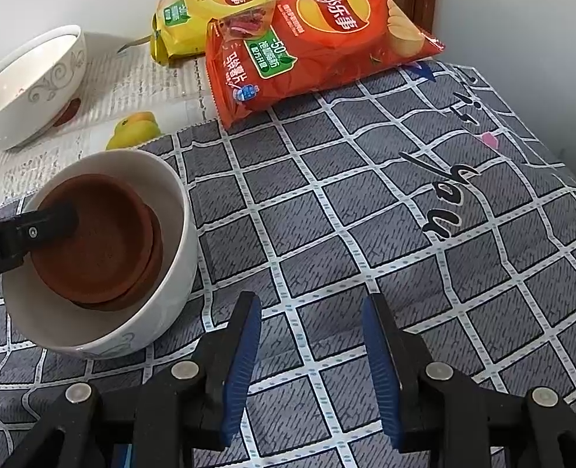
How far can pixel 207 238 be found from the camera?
0.22m

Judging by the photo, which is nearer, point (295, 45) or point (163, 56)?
point (295, 45)

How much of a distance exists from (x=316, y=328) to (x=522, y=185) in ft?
0.53

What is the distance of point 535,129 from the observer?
1.118 ft

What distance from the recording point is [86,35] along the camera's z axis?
1.263 ft

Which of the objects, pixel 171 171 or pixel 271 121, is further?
pixel 271 121

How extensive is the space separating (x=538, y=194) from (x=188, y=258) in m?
0.22

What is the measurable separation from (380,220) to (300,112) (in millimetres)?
132

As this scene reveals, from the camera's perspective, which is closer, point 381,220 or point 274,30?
point 381,220

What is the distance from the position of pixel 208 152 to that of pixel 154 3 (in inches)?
11.67

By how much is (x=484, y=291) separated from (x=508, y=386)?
2.25 inches

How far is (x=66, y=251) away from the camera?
0.17m

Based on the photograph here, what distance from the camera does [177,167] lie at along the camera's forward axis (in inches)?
10.19

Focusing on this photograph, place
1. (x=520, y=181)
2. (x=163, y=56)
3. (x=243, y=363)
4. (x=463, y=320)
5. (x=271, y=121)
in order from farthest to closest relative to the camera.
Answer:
(x=163, y=56), (x=271, y=121), (x=520, y=181), (x=463, y=320), (x=243, y=363)

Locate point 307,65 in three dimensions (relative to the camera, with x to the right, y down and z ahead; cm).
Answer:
(1.3, -12.8, 25.3)

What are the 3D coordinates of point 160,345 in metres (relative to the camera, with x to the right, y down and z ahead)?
(-0.071, 0.063, 0.185)

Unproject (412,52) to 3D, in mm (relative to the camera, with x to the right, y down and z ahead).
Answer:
(106, -156, 268)

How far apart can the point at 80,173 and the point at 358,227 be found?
0.576 feet

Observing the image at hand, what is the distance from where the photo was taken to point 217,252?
0.22 meters

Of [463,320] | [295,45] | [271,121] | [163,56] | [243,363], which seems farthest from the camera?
[163,56]

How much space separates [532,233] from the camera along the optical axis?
0.19 metres

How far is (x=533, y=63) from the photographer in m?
0.30

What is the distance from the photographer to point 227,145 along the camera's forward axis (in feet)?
0.88
